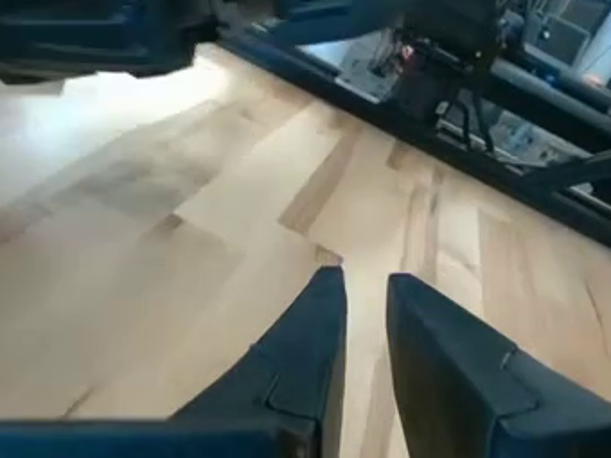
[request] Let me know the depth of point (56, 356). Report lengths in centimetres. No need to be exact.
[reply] 19 cm.
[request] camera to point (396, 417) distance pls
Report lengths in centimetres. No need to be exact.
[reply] 23 cm.
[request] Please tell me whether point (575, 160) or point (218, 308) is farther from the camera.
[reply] Point (575, 160).
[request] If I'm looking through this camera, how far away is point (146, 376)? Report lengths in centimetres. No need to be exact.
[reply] 20 cm.
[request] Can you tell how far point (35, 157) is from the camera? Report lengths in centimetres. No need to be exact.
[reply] 28 cm.
